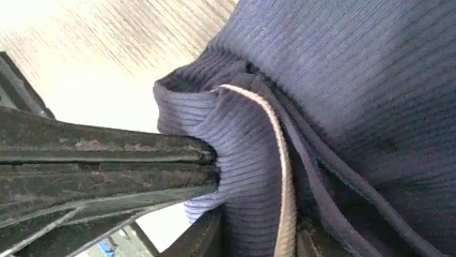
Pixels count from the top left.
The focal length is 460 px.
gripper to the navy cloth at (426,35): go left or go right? right
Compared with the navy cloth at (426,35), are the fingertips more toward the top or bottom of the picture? bottom
